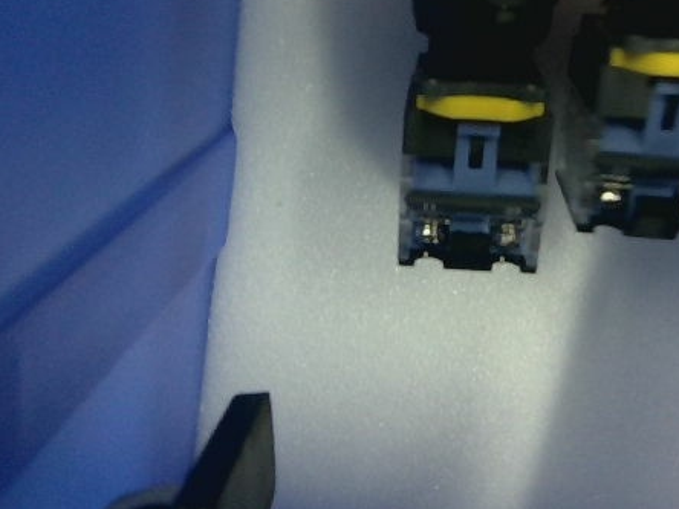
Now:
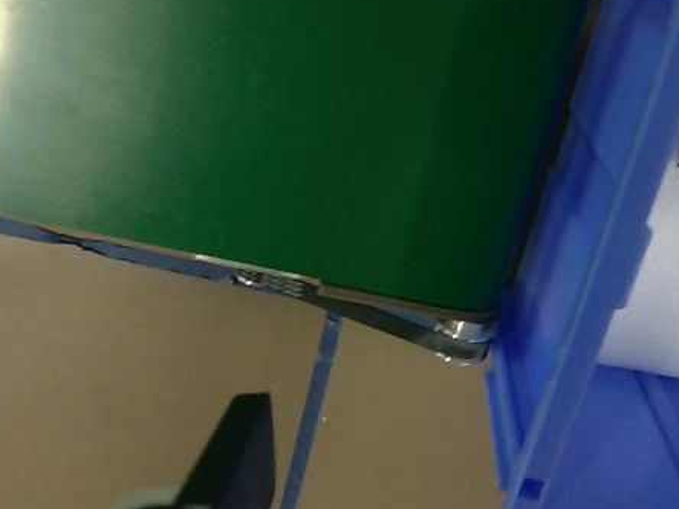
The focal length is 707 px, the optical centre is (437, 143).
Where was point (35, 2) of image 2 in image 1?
out of view
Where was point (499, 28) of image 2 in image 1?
out of view
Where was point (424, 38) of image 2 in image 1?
out of view
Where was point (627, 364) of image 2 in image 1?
out of view
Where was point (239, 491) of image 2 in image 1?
on the gripper
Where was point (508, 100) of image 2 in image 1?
out of view
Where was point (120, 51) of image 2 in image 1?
out of view
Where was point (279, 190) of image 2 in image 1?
out of view
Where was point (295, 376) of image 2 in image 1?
out of view
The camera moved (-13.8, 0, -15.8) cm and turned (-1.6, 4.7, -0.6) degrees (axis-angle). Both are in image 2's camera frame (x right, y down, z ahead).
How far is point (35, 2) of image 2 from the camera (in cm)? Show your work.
Match in image 1: out of view, so can't triangulate
Depth by eye: about 26.2 cm
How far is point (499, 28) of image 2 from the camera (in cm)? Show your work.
Match in image 1: out of view, so can't triangulate
Depth by eye: about 26.5 cm
